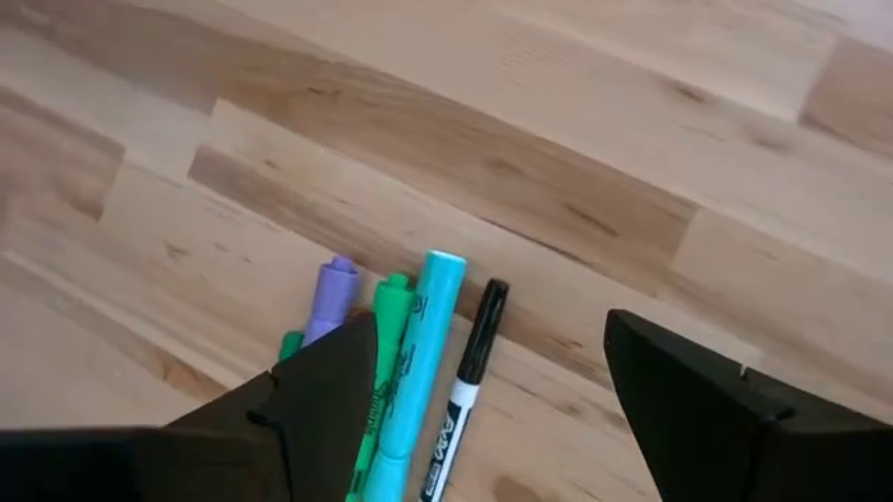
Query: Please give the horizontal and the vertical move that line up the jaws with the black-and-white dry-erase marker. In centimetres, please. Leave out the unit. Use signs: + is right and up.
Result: (-0.2, -6.2)
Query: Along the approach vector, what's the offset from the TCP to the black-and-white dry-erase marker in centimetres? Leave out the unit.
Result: 7.3
